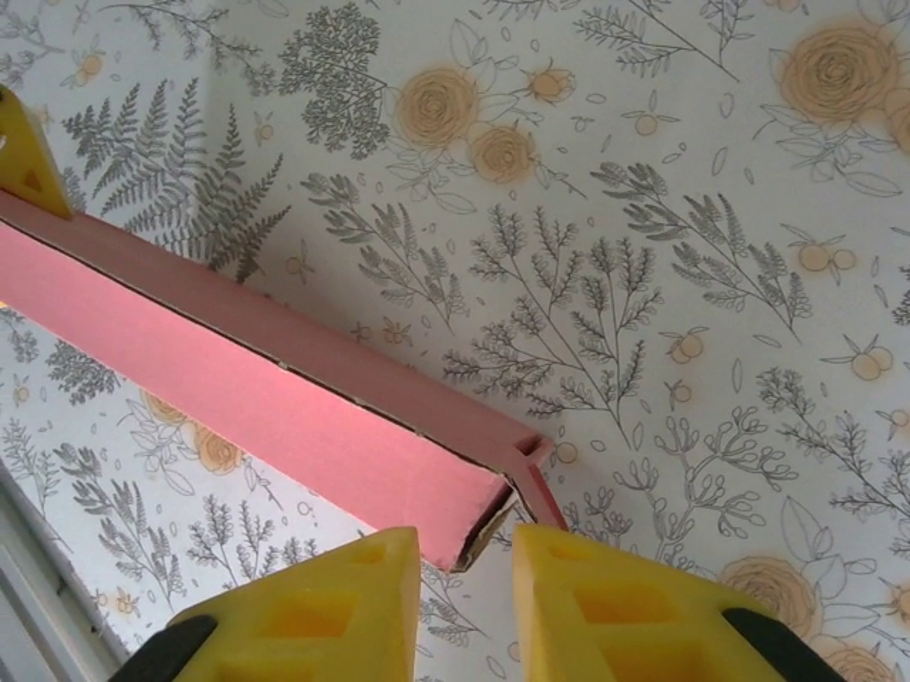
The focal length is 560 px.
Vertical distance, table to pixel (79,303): 133 millimeters
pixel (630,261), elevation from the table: 0 millimeters
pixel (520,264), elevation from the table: 0 millimeters
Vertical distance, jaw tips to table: 156 millimeters
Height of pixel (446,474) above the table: 135 millimeters
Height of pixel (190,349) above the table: 134 millimeters
